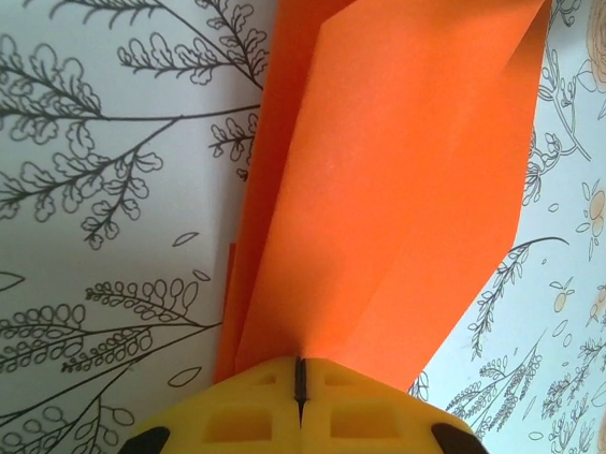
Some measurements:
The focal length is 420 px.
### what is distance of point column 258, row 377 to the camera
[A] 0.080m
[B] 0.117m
A

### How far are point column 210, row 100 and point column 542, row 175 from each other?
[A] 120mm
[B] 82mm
A

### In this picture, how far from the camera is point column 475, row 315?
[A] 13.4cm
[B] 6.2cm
A

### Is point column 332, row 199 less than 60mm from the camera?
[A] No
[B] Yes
A

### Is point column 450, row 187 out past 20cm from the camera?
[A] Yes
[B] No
B

